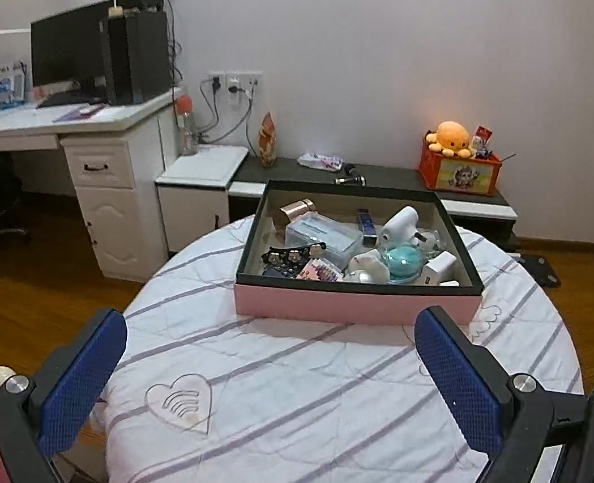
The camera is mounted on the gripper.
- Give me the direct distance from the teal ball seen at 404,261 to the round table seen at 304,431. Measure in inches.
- Looks like 9.8in.
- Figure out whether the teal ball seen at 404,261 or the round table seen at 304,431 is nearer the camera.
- That would be the round table.
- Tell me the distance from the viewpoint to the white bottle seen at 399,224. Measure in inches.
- I'd estimate 18.6in.
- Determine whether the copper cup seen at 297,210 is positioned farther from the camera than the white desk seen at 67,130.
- no
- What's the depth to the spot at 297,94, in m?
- Roughly 1.427m.
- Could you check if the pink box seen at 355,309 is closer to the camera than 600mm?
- yes
